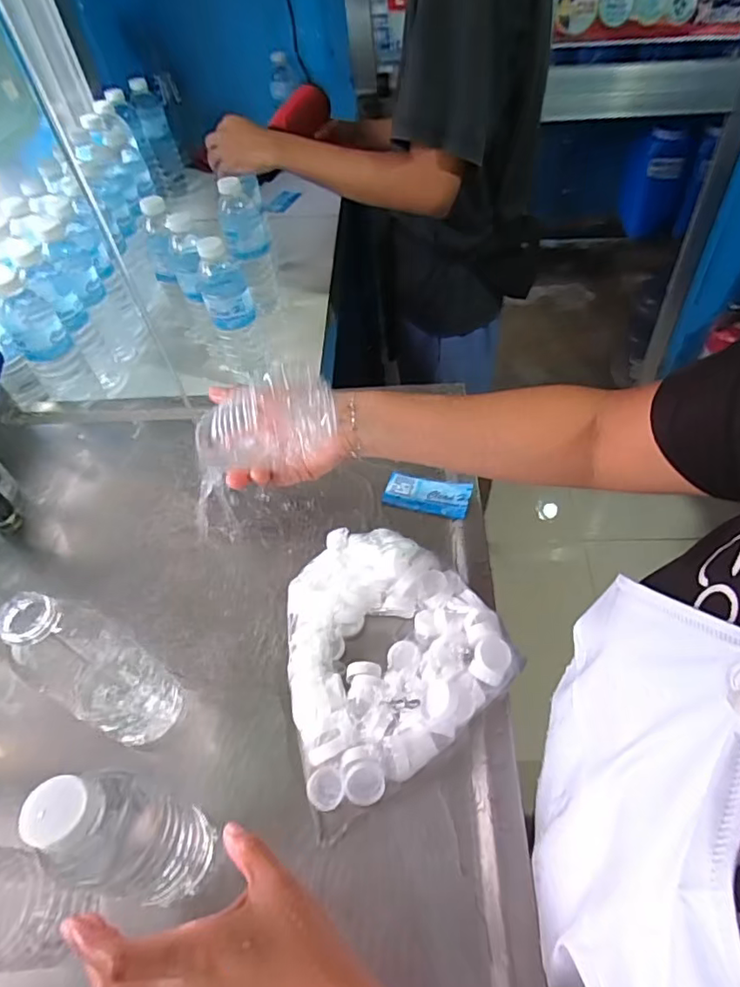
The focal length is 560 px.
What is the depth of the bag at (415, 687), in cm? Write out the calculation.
Edges: (374, 529), (372, 805)
Actual span ≈ 25.6 cm
Span in pixels = √((374 - 372)² + (805 - 529)²) = 276 px
Distance = focal length × actual span / span in pixels = 560 × 25.6 / 276 = 51.9 cm
